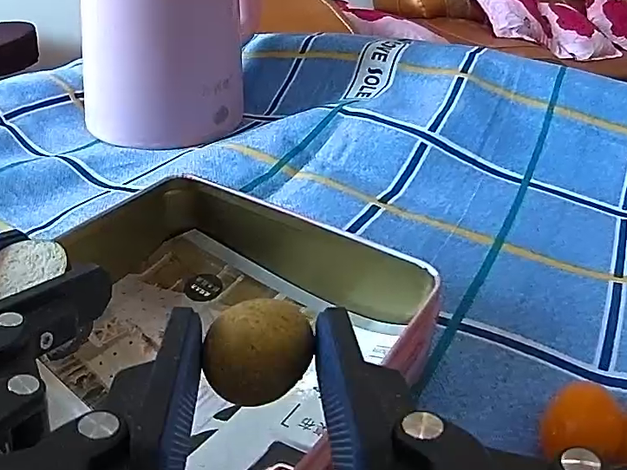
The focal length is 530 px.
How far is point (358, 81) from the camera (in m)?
0.446
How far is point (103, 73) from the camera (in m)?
0.397
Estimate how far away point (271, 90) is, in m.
0.482
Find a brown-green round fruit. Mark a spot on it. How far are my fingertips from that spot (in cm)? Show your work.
Where the fingertips would meet: pixel (257, 331), depth ≈ 12.9 cm
Brown-green round fruit: pixel (258, 349), depth ≈ 11.2 cm
Ahead = object depth - fingertip depth = 11.2 - 12.9 = -1.7 cm
Right of the fingertips ≈ 0.0 cm
Down from the fingertips ≈ -0.1 cm
Total distance = √(ahead² + right² + down²) = √((-1.7)² + 0.0² + (-0.1)²) = 1.7 cm
